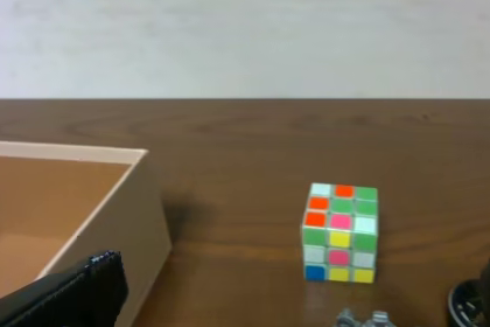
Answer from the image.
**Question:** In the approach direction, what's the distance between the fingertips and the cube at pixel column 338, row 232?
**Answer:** 5.9 inches.

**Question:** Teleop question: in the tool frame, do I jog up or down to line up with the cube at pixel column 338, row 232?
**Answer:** Down.

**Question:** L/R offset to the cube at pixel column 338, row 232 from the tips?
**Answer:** Right by 1.1 inches.

